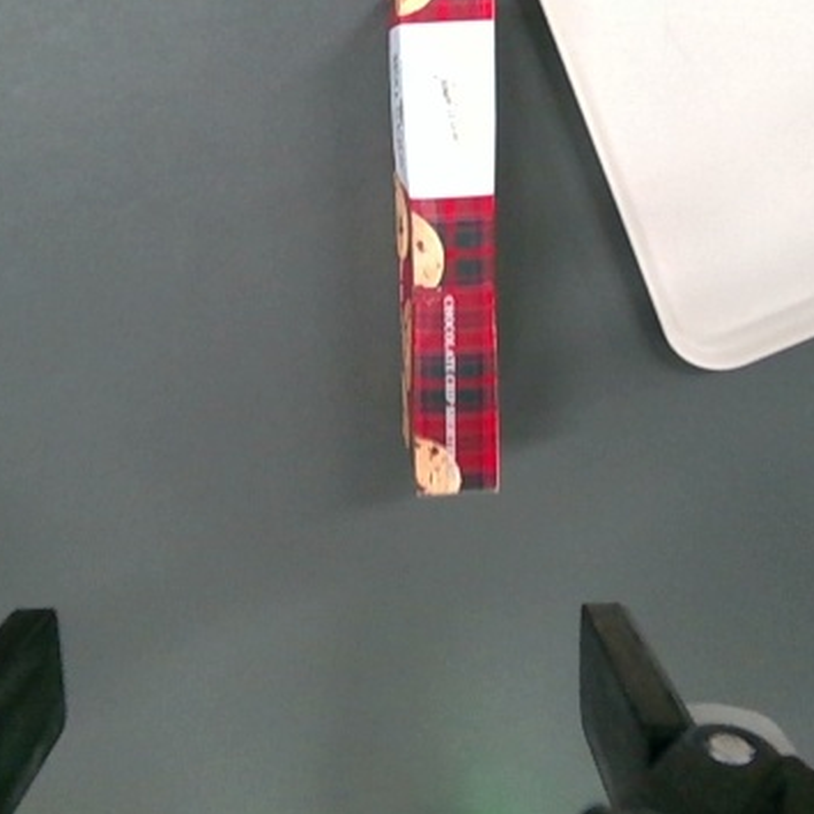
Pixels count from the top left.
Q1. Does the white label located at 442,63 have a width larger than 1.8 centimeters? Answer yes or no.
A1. yes

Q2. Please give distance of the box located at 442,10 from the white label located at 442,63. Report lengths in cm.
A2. approx. 2.1 centimeters

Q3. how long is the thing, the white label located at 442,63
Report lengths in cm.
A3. approx. 7.0 centimeters

